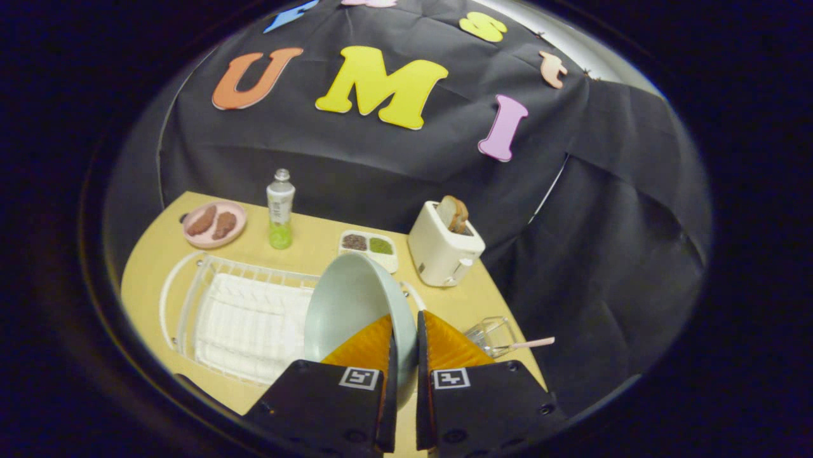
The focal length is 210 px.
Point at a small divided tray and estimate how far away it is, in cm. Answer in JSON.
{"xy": [368, 245], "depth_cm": 58.6}
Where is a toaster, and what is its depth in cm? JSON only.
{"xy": [444, 248], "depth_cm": 47.5}
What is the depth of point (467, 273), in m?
0.640
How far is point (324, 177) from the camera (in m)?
0.613
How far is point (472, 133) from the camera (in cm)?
62.8
